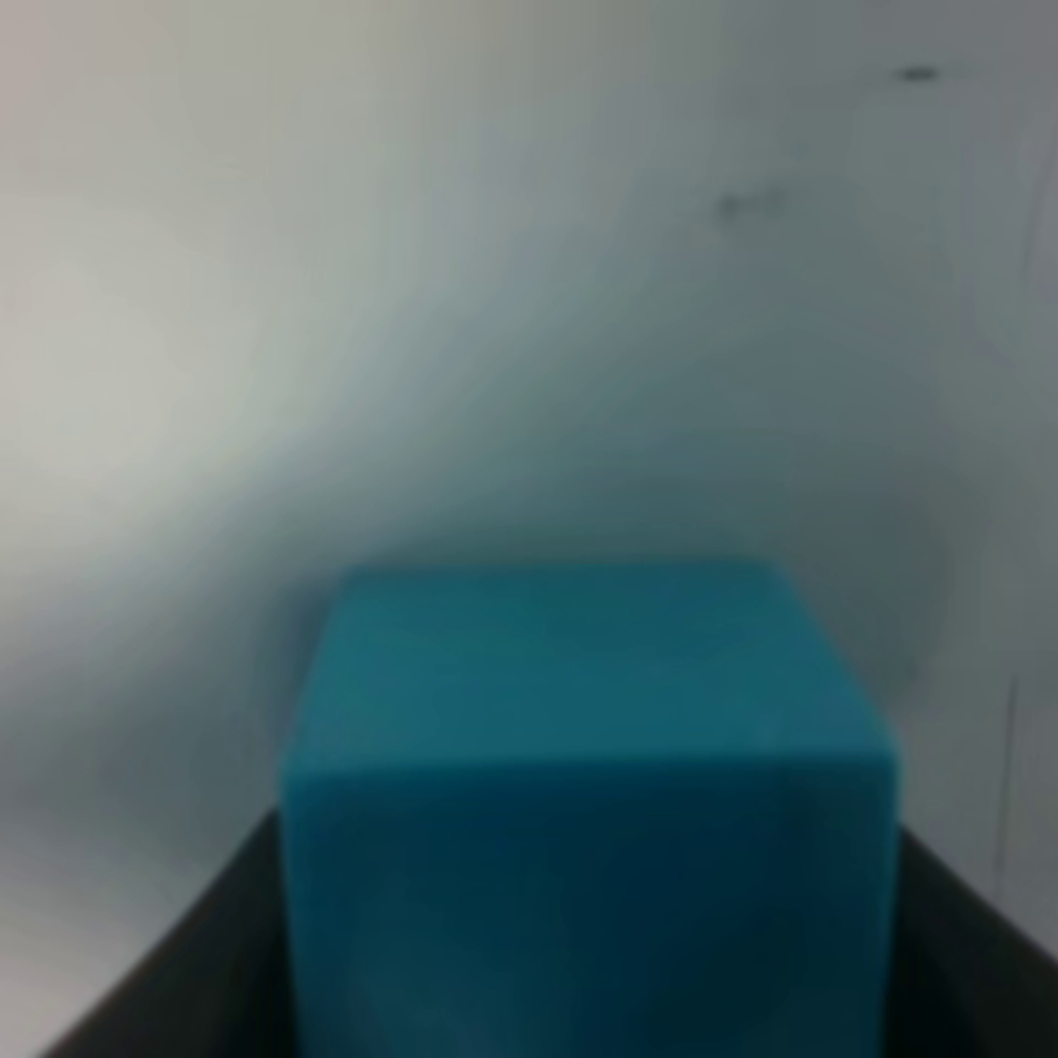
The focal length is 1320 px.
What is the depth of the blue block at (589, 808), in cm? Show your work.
Actual span ≈ 3.6 cm
Opposite edges: (281, 808), (895, 808)
Span in pixels = 895 − 281 = 614 px
Depth = focal length × actual span ÷ span in pixels = 1320 × 3.6 ÷ 614 = 7.7 cm
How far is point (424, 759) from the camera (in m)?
0.078
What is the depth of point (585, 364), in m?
0.104
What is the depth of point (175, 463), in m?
0.105
